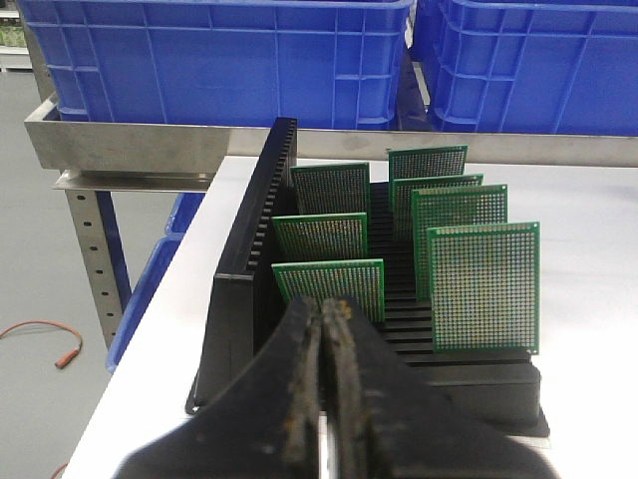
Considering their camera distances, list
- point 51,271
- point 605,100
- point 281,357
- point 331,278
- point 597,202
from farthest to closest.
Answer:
point 51,271 > point 605,100 > point 597,202 > point 331,278 > point 281,357

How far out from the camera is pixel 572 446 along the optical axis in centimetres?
27.3

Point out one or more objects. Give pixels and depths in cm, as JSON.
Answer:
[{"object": "black slotted rack", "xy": [248, 239], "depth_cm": 27.6}]

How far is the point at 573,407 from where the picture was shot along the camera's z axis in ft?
0.969

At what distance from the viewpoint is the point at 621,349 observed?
337mm

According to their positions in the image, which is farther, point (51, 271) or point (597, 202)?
point (51, 271)

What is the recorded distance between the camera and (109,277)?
880mm

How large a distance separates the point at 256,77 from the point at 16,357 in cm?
118.6

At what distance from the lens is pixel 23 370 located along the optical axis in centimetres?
127.7

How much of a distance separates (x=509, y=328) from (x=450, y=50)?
0.371 meters

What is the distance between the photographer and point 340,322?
0.356 feet

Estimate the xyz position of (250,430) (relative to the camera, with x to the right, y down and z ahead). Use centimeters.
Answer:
(-0.9, 2.8, 6.4)

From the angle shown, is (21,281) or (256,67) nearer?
(256,67)

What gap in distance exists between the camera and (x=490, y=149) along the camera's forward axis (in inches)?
23.50

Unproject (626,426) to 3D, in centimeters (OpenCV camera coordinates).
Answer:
(17.7, 12.1, 28.4)

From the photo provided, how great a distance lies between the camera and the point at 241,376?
0.276 feet

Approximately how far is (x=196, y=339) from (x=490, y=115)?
0.430 meters

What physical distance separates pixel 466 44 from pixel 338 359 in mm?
506
